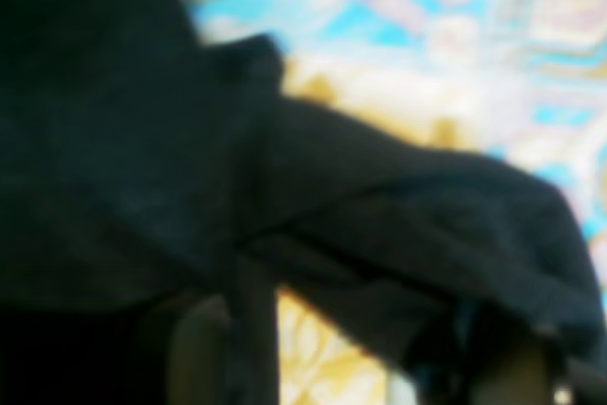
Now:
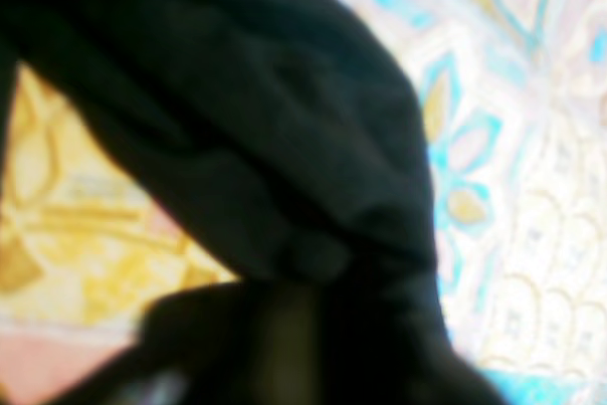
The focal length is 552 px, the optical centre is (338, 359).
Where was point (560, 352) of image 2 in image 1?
out of view
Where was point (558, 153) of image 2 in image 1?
out of view
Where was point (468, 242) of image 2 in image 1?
out of view
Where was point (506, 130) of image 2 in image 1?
out of view
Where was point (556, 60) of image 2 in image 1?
out of view
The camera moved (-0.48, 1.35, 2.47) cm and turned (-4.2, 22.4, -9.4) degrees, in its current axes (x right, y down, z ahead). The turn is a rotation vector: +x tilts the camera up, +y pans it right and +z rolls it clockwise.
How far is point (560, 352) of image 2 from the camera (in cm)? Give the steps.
Same point in image 1: out of view, so can't triangulate
Depth ≈ 22.1 cm
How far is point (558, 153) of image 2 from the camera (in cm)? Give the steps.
Same point in image 1: out of view, so can't triangulate
Depth ≈ 19.2 cm
